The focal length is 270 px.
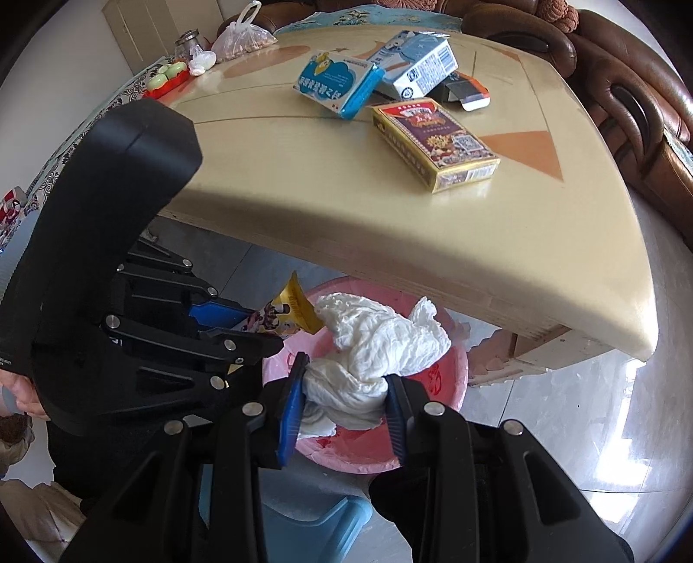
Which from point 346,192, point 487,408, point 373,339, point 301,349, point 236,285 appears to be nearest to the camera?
point 373,339

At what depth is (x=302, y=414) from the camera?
0.323 feet

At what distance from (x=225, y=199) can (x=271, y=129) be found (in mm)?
95

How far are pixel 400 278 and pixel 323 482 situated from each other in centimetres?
52.1

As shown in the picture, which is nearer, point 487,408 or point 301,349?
point 301,349

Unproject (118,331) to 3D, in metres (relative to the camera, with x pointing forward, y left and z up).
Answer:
(0.076, 0.088, -0.015)

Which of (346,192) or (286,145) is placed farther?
(286,145)

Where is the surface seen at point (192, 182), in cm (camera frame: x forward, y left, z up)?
(21.2, 14.6, 10.7)

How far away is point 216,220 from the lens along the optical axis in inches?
8.97

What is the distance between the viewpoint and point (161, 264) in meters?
0.130

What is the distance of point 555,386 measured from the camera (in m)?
0.467

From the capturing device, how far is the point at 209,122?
268mm

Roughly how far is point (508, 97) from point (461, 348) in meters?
0.334

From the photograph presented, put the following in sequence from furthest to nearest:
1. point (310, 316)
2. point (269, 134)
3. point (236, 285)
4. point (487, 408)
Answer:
point (236, 285)
point (487, 408)
point (269, 134)
point (310, 316)

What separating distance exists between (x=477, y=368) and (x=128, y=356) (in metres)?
0.465

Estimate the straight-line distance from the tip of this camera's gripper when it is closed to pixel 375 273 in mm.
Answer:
92

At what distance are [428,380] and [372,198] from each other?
13.41 inches

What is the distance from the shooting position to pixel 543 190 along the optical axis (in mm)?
155

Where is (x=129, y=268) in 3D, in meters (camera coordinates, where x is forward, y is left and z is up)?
(0.103, 0.109, 0.012)

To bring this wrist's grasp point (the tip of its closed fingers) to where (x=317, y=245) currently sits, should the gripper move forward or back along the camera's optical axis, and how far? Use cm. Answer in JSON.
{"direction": "forward", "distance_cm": 6.5}

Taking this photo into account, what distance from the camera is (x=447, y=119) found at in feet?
0.537

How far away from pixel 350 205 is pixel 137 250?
13.7 cm

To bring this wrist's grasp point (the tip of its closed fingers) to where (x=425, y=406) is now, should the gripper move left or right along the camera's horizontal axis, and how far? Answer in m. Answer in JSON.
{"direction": "right", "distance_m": 0.025}

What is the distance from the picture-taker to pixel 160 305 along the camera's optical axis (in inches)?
4.85

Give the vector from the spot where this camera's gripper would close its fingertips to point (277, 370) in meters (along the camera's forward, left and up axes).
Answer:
(0.211, 0.089, -0.068)

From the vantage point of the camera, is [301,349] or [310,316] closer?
[310,316]

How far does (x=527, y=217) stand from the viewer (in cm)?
14.7
